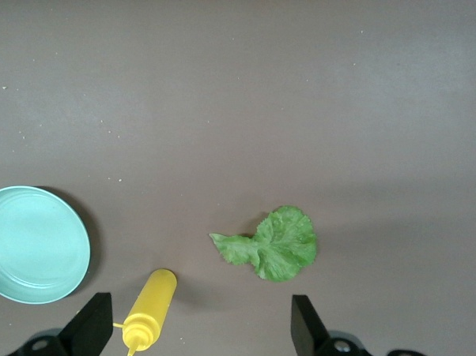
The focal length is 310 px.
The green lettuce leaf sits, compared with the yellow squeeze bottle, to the right in the photo.
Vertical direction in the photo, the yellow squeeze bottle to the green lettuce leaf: up.
